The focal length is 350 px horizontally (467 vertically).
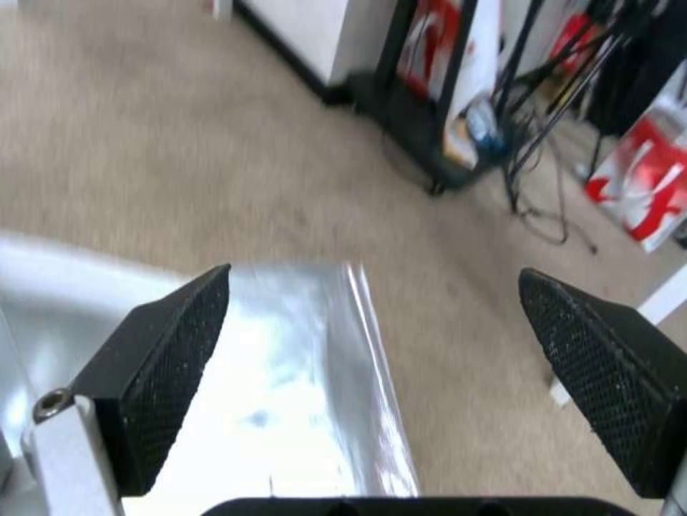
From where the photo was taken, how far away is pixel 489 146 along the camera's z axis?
1.05 meters

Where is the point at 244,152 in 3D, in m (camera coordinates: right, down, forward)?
(-0.216, -0.179, 0.758)

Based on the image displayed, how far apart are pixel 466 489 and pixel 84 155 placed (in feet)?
2.41

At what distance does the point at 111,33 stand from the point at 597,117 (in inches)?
93.83

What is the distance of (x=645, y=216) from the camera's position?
1.22 metres

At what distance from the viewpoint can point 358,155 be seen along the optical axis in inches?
36.05

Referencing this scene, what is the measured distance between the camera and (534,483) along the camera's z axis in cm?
53.5

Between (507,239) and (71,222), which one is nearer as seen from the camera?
(71,222)

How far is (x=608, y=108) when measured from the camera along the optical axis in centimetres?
198.2

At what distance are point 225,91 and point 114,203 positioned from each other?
0.41 meters

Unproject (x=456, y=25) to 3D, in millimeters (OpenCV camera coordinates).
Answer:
(282, -441, 855)

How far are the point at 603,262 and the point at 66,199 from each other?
53.35 inches

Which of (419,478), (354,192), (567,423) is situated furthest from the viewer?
(354,192)

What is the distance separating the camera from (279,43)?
1.05 m

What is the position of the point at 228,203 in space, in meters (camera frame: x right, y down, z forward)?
(-0.215, -0.082, 0.652)

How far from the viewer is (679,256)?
1336 mm

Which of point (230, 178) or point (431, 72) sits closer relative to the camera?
point (230, 178)

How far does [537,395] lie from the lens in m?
0.65

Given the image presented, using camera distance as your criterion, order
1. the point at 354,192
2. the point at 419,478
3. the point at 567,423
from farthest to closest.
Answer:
the point at 354,192
the point at 567,423
the point at 419,478

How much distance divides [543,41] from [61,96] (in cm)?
200.9

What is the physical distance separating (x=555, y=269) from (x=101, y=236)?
3.404 ft

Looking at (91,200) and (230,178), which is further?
(230,178)

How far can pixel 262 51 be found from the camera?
1056mm
